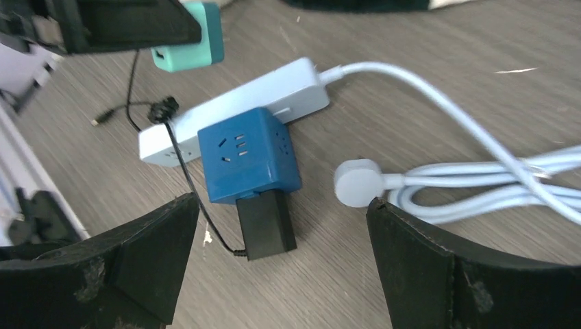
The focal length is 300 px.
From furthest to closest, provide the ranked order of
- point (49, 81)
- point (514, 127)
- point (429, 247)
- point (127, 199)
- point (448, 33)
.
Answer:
point (49, 81) > point (127, 199) > point (448, 33) > point (514, 127) > point (429, 247)

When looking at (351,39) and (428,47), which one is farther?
(351,39)

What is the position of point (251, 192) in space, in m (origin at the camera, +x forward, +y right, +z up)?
(0.219, -0.026, -0.018)

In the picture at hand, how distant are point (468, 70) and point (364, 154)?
10.6 centimetres

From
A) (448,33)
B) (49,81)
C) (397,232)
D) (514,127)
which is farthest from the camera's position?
(49,81)

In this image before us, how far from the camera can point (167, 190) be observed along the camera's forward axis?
0.301m

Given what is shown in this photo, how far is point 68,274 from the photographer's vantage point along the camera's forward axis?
0.062 m

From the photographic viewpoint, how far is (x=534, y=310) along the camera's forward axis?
54mm

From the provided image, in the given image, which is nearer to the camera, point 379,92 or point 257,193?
point 257,193

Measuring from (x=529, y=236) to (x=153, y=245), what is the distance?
0.241 m

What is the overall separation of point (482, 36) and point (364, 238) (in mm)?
189

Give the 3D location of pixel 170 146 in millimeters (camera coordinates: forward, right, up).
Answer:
(258, -102, 19)

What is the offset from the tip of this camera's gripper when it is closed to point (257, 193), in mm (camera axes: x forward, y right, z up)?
(72, -19, -1)

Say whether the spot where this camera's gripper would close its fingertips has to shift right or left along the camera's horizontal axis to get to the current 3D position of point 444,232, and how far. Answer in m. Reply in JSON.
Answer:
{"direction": "right", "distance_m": 0.055}

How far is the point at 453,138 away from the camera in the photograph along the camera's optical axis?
0.757ft

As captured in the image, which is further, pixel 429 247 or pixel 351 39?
pixel 351 39

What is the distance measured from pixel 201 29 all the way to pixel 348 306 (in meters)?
0.231

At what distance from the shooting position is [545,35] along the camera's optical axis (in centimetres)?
22.4

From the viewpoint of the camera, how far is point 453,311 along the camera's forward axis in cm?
7.4

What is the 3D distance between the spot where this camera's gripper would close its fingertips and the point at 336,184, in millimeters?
77

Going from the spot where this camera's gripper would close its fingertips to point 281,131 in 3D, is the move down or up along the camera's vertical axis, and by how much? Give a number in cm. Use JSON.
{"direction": "up", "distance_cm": 4.8}

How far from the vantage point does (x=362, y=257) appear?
236mm

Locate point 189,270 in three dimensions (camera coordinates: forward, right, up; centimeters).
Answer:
(28.0, -9.2, -9.7)

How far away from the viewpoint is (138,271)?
0.092 metres

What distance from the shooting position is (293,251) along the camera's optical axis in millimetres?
254

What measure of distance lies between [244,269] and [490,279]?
0.749ft

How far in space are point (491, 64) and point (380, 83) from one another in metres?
0.085
